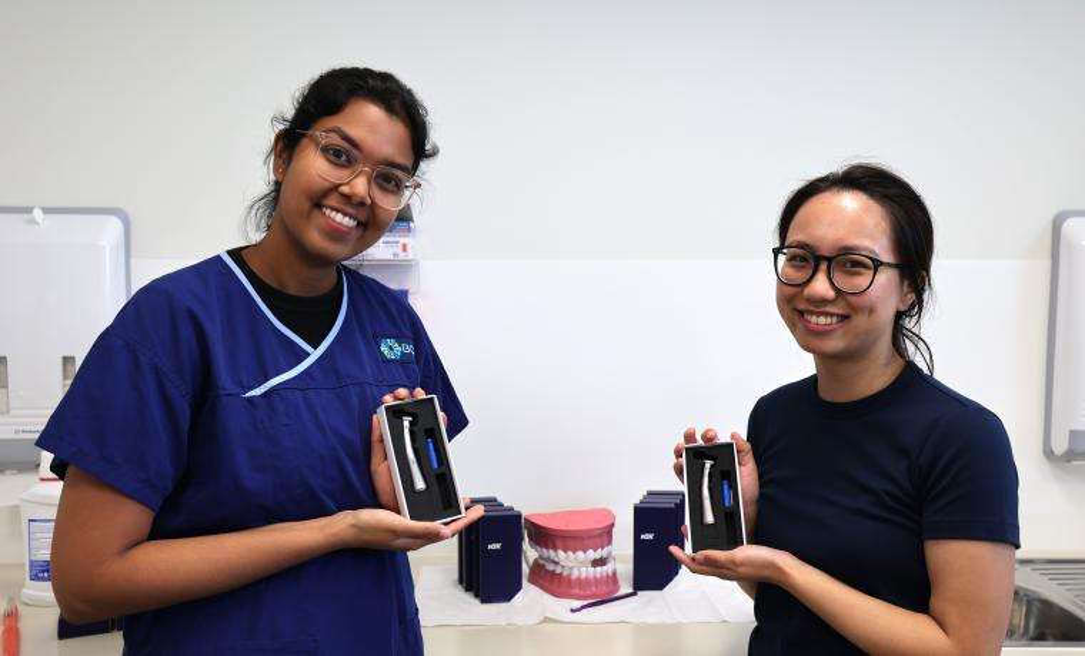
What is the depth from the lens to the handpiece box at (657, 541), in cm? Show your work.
Edges: (659, 490), (657, 591)
Real size across the view ≈ 25.4 cm
Apparent size = √((659 - 657)² + (591 - 490)²) = 101 px
Focal length ≈ 700 px
Depth = focal length × real size / apparent size = 700 × 25.4 / 101 = 176.0 cm
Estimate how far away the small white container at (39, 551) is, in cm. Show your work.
Edges: (41, 481), (34, 605)
Real size across the view ≈ 28.6 cm
Apparent size = √((41 - 34)² + (605 - 481)²) = 124 px
Depth = focal length × real size / apparent size = 700 × 28.6 / 124 = 161.5 cm
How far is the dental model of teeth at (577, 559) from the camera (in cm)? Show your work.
Edges: (527, 570), (617, 571)
Real size across the view ≈ 22.2 cm
Apparent size = √((617 - 527)² + (571 - 570)²) = 90 px
Depth = focal length × real size / apparent size = 700 × 22.2 / 90 = 172.7 cm
